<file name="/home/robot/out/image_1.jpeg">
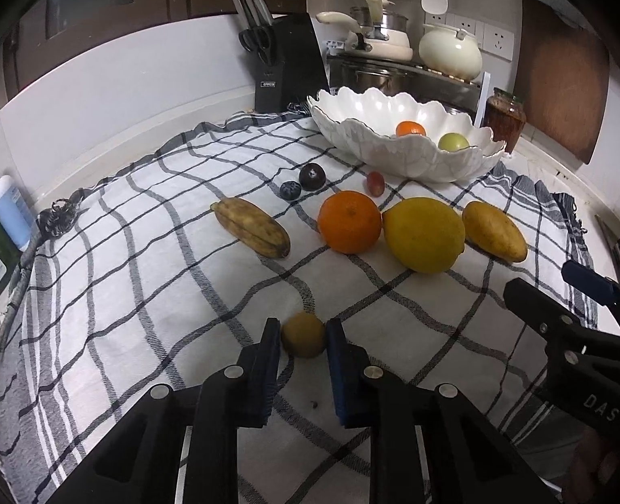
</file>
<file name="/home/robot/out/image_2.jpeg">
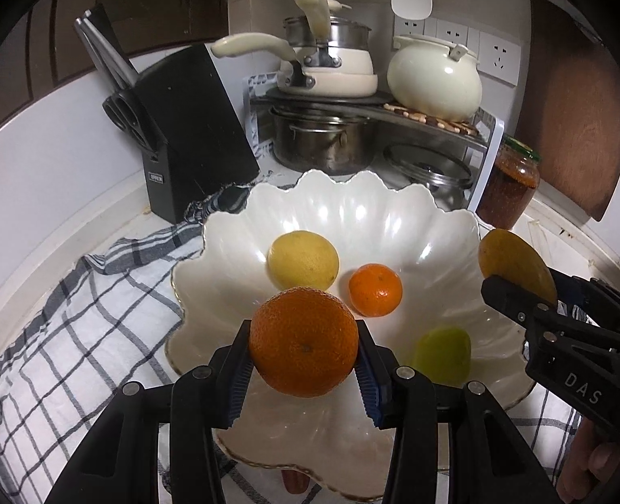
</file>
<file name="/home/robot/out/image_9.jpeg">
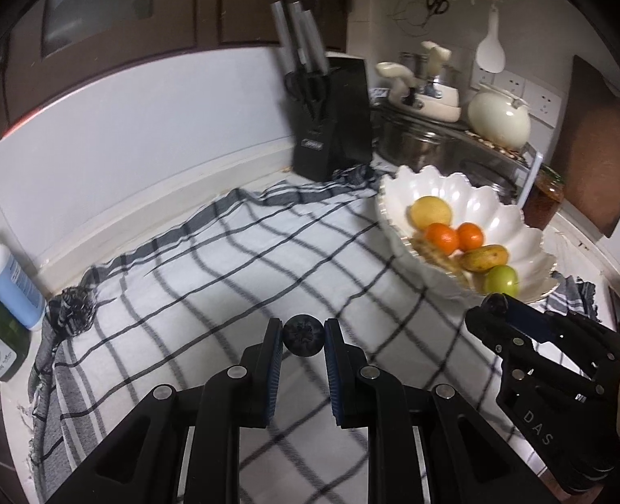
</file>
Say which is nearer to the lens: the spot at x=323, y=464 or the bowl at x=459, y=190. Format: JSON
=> {"value": "spot at x=323, y=464"}
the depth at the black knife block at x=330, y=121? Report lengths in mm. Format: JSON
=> {"value_mm": 371}
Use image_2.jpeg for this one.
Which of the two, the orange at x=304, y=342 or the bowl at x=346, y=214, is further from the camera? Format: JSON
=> {"value": "bowl"}
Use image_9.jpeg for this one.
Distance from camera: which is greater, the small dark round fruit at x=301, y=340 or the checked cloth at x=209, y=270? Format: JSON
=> {"value": "checked cloth"}
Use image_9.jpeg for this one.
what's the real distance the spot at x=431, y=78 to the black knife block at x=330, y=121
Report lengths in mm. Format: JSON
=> {"value_mm": 272}
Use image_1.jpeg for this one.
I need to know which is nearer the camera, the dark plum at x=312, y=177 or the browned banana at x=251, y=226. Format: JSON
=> {"value": "browned banana"}
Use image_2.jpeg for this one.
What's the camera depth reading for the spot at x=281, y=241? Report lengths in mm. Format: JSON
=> {"value_mm": 205}
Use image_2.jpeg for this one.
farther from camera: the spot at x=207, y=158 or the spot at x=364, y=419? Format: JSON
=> {"value": "spot at x=207, y=158"}
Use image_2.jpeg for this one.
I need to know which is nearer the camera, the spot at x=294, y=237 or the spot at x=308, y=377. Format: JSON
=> {"value": "spot at x=308, y=377"}
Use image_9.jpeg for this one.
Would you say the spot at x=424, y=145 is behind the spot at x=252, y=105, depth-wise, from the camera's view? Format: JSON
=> {"value": true}
